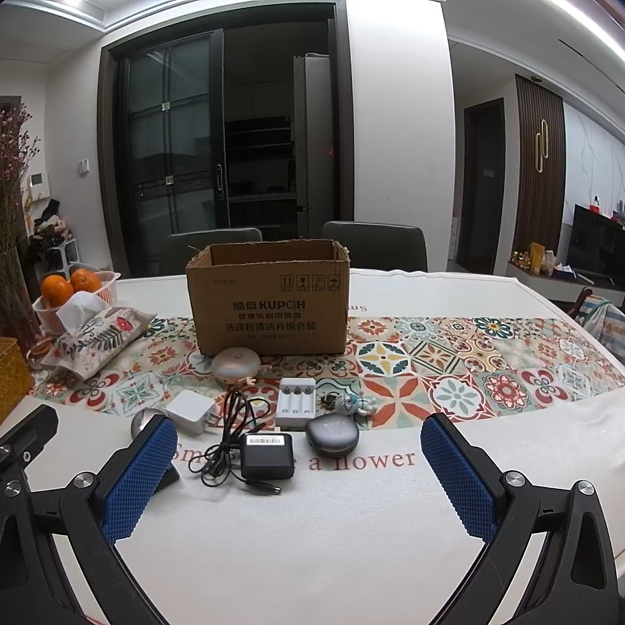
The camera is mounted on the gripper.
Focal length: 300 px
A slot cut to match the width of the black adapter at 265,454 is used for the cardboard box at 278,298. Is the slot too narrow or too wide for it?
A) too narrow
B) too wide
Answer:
A)
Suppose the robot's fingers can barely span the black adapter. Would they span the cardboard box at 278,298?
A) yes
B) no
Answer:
B)
